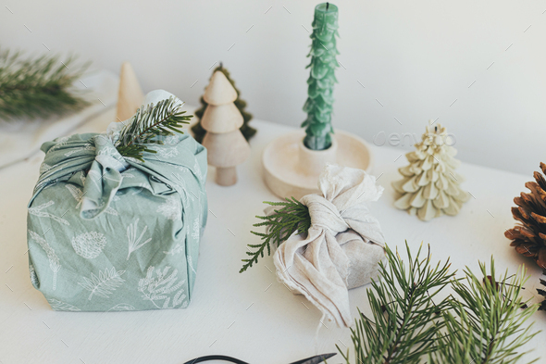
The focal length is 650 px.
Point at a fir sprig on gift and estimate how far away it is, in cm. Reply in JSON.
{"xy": [151, 127], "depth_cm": 53.0}
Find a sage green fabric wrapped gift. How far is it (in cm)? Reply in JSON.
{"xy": [117, 222], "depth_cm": 49.8}
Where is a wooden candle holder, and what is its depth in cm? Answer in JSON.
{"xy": [308, 162], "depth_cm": 65.5}
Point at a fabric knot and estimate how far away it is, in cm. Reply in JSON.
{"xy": [324, 214], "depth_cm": 53.3}
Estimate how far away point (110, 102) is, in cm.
79.3
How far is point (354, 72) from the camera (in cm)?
73.5
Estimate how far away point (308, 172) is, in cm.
66.2
